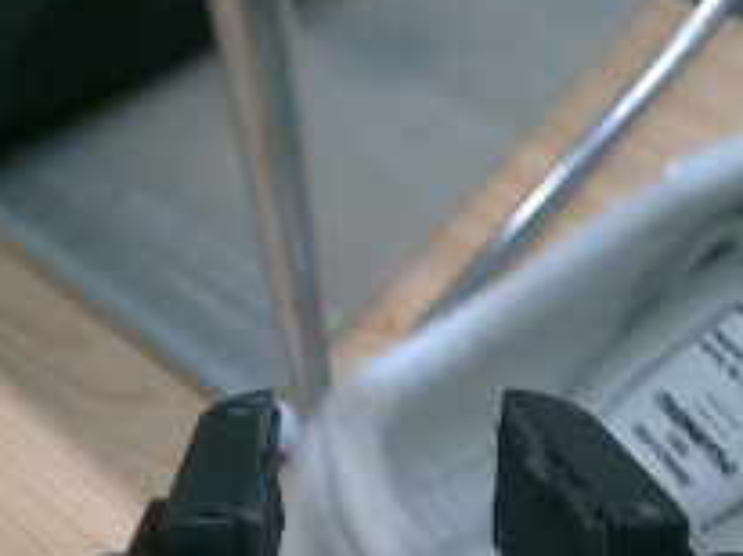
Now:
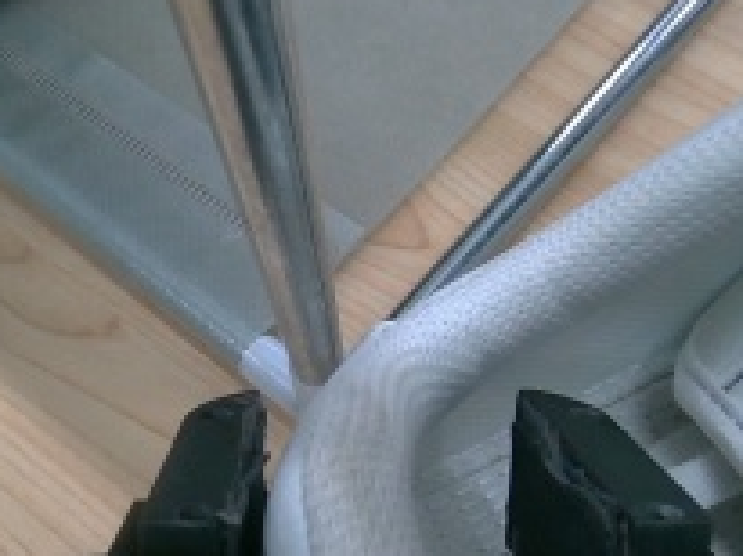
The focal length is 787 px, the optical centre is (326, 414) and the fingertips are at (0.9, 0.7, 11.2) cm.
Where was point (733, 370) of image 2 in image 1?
[602, 400]
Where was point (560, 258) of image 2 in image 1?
[474, 322]
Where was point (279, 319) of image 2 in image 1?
[289, 376]
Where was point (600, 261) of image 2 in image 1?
[499, 324]
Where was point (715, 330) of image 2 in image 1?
[594, 374]
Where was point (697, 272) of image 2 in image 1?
[580, 338]
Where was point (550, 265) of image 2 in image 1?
[467, 326]
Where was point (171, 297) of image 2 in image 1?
[195, 368]
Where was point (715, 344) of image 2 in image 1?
[593, 383]
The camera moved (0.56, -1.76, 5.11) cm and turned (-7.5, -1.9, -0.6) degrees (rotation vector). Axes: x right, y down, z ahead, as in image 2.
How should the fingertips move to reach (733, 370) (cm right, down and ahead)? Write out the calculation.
In image 1: (602, 400)
Lens distortion: small
With the camera's turn undone = (602, 400) rotated by (7.5, 1.9, 0.6) degrees = (636, 298)
Disparity in x = 636 − 733 = -97 px
Pixels from centre = 636 − 326 = 310 px
Depth = (focal length × move right − pixels from centre × move ahead) / disparity = (787 × 0.56 − 310 × 5.11) / (-97) = (440.72 − 1584.1) / (-97) = -1143.38 / (-97) = 11.8 cm
Right of the camera = (x − centre x) × depth / focal length = (733 − 326) × 11.8 / 787 = 6.1 cm
Down from the camera = (y − centre y) × depth / focal length = (370 − 414) × 11.8 / 787 = -0.7 cm
Offset = (right, down, depth) − fingertips = (6.1, -0.7, 11.8) − (0.9, 0.7, 11.2) = (5.2, -1.4, 0.6) cm
Between the fingers? no
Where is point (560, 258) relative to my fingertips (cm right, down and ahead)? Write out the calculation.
In image 1: (474, 322)
Lens distortion: small
With the camera's turn undone = (474, 322) rotated by (7.5, 1.9, 0.6) degrees = (507, 216)
Disparity in x = 507 − 560 = -53 px
Pixels from centre = 507 − 326 = 181 px
Depth = (focal length × move right − pixels from centre × move ahead) / disparity = (787 × 0.56 − 181 × 5.11) / (-53) = (440.72 − 924.91) / (-53) = -484.19 / (-53) = 9.1 cm
Right of the camera = (x − centre x) × depth / focal length = (560 − 326) × 9.1 / 787 = 2.7 cm
Down from the camera = (y − centre y) × depth / focal length = (258 − 414) × 9.1 / 787 = -1.8 cm
Offset = (right, down, depth) − fingertips = (2.7, -1.8, 9.1) − (0.9, 0.7, 11.2) = (1.8, -2.5, -2.1) cm
Between the fingers? no
